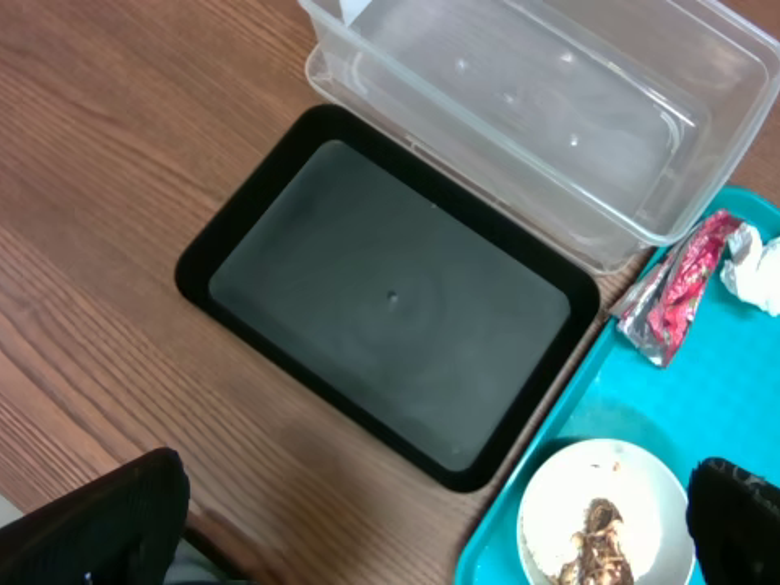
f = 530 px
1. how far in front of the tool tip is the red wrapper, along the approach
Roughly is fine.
about 11 inches
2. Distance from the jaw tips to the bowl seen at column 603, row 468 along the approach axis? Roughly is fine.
about 9 inches
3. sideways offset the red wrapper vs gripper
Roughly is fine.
right 7 inches
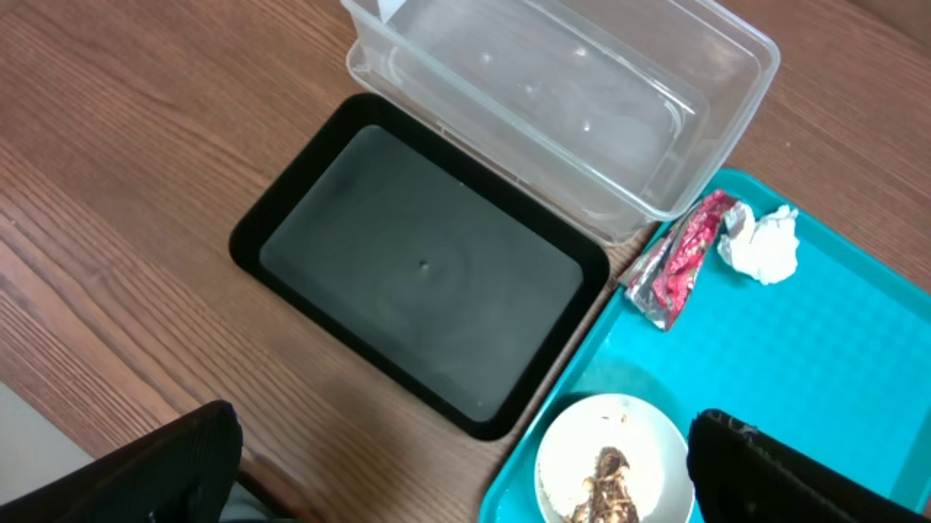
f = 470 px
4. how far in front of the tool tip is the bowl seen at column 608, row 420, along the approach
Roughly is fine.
about 9 inches
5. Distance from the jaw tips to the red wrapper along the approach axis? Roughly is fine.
about 11 inches
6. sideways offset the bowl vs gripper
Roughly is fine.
right 5 inches
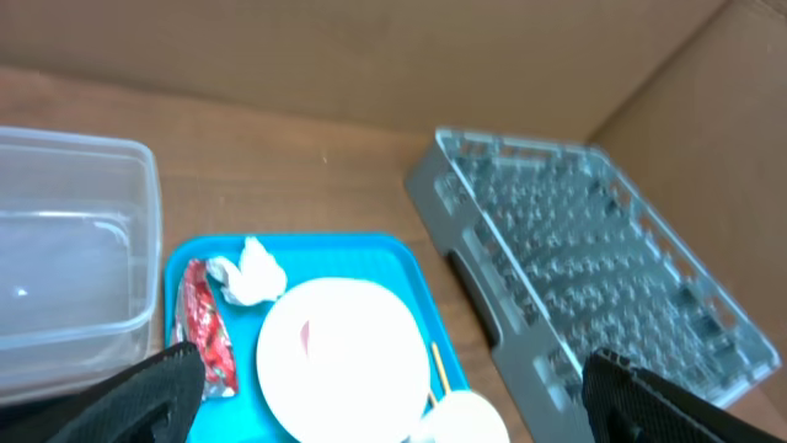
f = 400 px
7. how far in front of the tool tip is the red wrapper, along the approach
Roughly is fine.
about 8 inches
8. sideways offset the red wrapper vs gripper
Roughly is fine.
left 7 inches
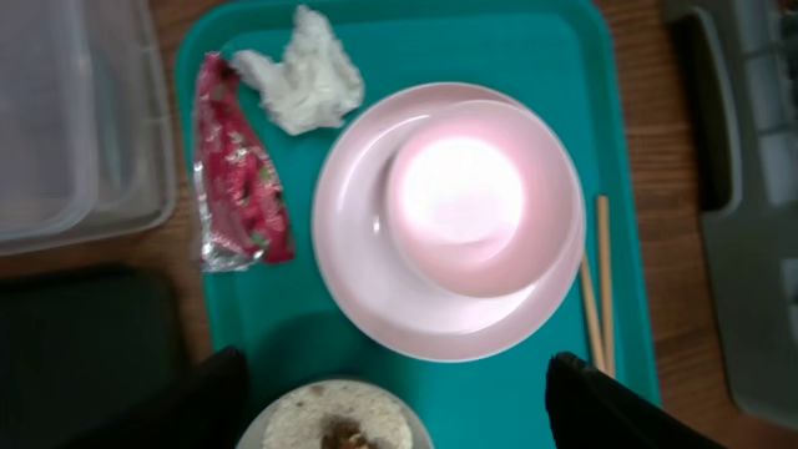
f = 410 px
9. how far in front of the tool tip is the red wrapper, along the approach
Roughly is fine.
about 7 inches
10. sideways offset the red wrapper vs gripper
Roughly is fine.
left 4 inches
